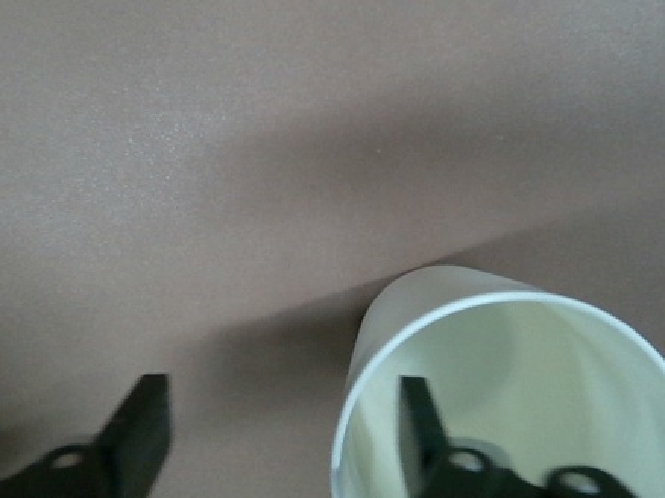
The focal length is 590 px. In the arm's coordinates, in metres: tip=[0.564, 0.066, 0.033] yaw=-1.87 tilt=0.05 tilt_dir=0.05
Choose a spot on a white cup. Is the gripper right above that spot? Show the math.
White cup: at (538, 375)
Going straight down, the gripper lands at: (291, 374)
Offset right in the image ≈ 0.085 m
Offset up in the image ≈ 0.000 m
Image right, in the arm's axes = (cos(yaw), sin(yaw)) = (cos(-1.87), sin(-1.87)) = (-0.295, -0.956)
Image up, in the arm's axes = (-sin(yaw), cos(yaw)) = (0.956, -0.295)
Move = offset right * image right + offset up * image up = 0.085 * (-0.295, -0.956) + 0.000 * (0.956, -0.295) = (-0.025, -0.081) m
Goal = tip + move = (0.564, 0.066) + (-0.025, -0.081) = (0.539, -0.015) m
Length of the move = sqrt((-0.025)^2 + (-0.081)^2) = 0.085 m
Lined up (within 0.02 m)? 0.085 >= 0.02, so no
